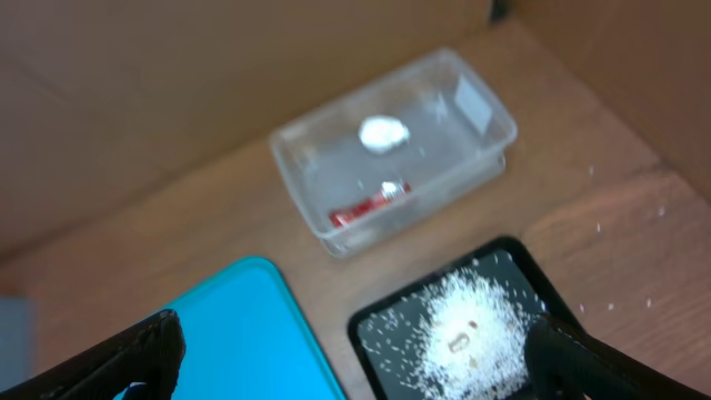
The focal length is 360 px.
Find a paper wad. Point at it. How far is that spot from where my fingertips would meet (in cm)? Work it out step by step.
Where the fingertips would meet: at (351, 330), depth ≈ 9.5 cm
Paper wad: at (382, 132), depth ≈ 60.1 cm
Forward = object depth − fingertip depth = 60.1 − 9.5 = 50.6 cm
Right of the fingertips ≈ 5.1 cm
Down from the fingertips ≈ -14.4 cm
Total distance = √(forward² + right² + down²) = √(50.6² + 5.1² + (-14.4)²) = 52.9 cm
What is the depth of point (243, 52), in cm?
51.4
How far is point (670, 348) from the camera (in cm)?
45.7
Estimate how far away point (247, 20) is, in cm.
47.6
